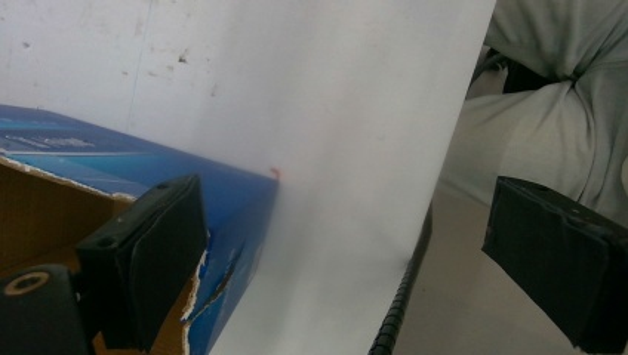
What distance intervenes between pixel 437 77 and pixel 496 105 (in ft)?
0.667

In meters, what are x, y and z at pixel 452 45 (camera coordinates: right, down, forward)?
(0.120, -0.117, 0.280)

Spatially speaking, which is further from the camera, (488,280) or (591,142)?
(488,280)

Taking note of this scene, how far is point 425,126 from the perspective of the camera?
0.949 feet

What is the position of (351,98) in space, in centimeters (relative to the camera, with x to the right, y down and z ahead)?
(3.3, -7.2, 29.1)

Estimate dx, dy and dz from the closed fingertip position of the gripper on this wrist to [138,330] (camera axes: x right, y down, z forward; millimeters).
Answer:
(-46, 24, -48)

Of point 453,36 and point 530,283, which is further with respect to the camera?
point 453,36

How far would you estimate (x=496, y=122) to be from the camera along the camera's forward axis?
0.414 metres

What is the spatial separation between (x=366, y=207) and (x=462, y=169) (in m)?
0.193

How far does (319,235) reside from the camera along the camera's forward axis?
1.010 feet

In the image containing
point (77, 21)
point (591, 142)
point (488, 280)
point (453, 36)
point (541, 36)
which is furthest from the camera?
point (488, 280)

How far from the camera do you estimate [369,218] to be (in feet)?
0.992

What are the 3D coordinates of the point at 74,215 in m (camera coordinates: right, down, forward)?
(-0.197, 0.031, 0.262)

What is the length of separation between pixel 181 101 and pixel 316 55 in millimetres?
133

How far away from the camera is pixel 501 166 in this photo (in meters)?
0.408

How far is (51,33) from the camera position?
0.996 feet

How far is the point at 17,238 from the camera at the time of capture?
0.715ft

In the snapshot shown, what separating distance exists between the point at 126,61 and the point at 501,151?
1.421 feet

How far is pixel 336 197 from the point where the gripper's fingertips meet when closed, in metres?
0.189

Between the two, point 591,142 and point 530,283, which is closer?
point 530,283

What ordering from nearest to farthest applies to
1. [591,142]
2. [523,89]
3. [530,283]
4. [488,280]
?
[530,283] → [591,142] → [523,89] → [488,280]

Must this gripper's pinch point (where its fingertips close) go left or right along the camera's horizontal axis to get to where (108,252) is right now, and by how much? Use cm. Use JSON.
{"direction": "left", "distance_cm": 4.8}

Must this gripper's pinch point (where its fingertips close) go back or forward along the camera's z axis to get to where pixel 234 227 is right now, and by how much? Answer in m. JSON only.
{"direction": "forward", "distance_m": 0.073}

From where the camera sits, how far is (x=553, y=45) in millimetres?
423

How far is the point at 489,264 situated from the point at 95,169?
3.444 feet

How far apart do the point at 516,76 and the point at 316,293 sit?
45.7 cm

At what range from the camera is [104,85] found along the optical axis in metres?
0.306
